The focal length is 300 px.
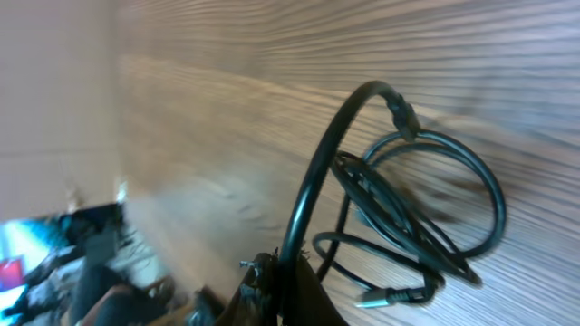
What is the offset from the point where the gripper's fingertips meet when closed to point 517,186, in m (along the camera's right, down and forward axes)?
(0.148, -0.018, 0.093)

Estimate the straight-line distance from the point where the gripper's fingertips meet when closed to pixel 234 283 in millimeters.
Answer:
389

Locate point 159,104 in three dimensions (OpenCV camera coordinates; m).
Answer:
(-0.237, -0.105, 0.540)

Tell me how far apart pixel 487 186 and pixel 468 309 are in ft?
0.314

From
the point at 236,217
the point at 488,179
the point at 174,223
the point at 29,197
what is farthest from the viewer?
the point at 29,197

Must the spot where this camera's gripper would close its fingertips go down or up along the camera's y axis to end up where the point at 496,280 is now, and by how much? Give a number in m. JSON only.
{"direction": "down", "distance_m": 0.048}

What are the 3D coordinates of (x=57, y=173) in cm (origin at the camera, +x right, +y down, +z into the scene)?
(-51.8, 2.7, 65.6)

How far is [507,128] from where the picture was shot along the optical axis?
0.187m

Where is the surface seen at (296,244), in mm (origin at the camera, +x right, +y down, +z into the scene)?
(3, 23, 82)

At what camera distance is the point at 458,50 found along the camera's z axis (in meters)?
0.200

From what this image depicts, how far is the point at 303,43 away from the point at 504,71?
17.3 centimetres

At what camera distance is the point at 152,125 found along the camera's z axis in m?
0.573

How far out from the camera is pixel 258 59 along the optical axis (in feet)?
1.111

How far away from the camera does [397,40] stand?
0.227 m

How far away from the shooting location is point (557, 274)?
0.180m

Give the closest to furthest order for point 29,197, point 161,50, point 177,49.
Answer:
point 177,49 < point 161,50 < point 29,197

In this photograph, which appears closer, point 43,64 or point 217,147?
point 217,147

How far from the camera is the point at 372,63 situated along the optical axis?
0.244 metres

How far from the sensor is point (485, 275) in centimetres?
20.7

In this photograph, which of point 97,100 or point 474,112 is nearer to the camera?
point 474,112

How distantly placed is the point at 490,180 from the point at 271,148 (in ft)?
0.713

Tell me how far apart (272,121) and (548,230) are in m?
0.254

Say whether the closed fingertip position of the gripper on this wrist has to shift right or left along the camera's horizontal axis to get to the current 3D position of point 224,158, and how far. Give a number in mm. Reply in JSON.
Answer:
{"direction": "left", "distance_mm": 89}

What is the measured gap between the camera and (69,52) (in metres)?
0.613

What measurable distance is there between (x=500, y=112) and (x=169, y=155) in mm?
496

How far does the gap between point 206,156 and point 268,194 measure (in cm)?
14.4

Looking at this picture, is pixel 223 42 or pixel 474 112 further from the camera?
pixel 223 42
